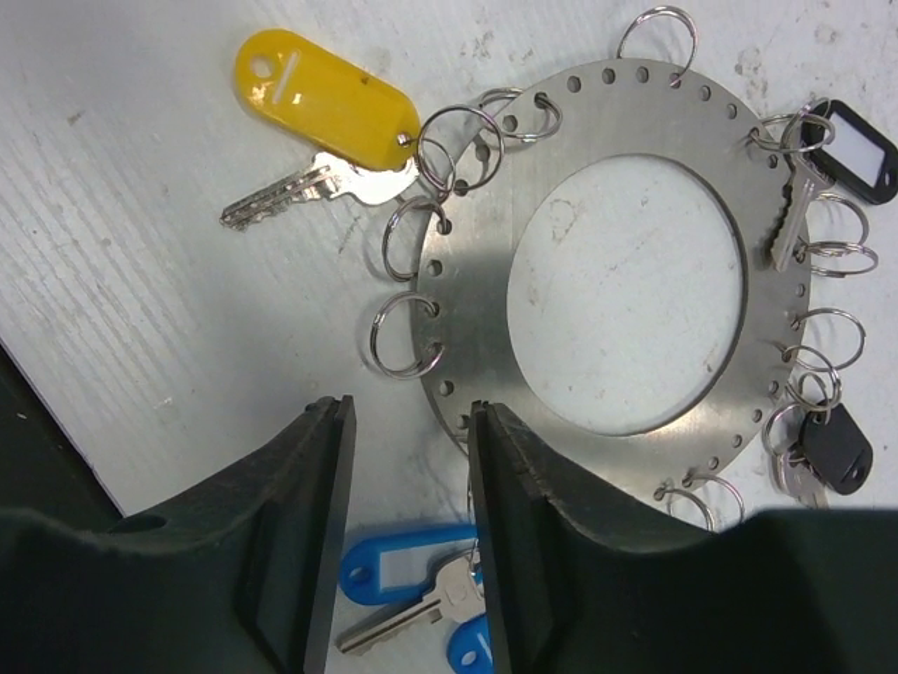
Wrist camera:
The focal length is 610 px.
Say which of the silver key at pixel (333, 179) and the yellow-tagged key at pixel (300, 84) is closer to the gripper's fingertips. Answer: silver key
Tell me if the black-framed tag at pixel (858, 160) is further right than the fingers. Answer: yes
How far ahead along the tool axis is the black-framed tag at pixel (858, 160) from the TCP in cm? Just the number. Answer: 9.4
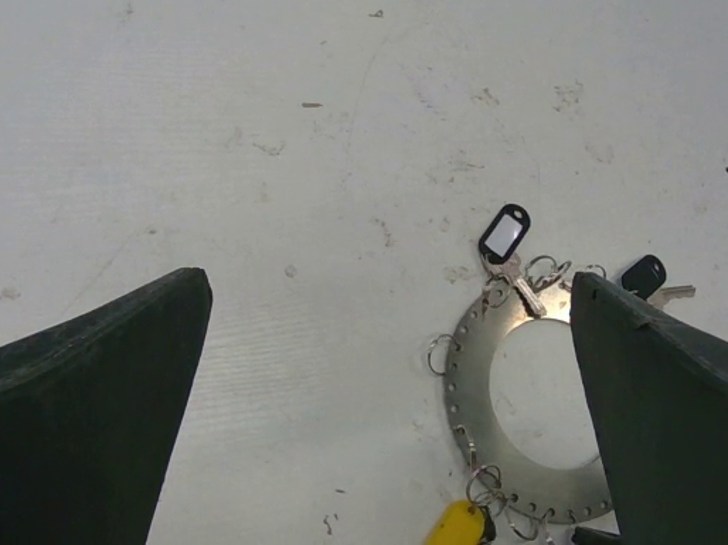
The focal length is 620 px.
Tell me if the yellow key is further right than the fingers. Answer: yes
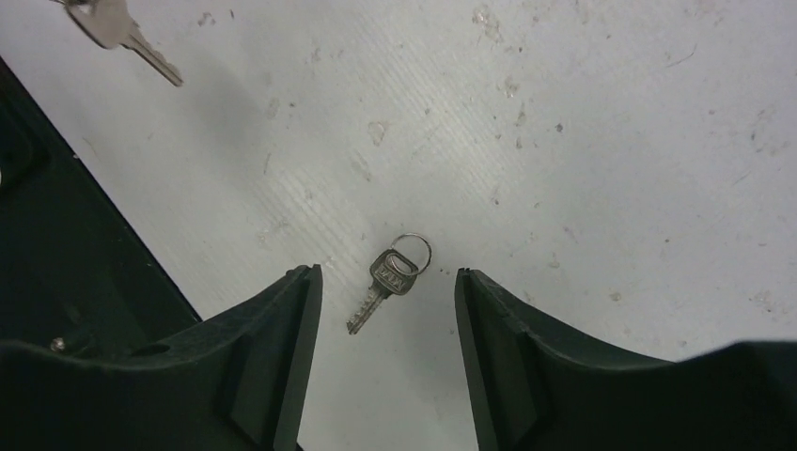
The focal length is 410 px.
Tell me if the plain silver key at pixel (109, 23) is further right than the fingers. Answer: no
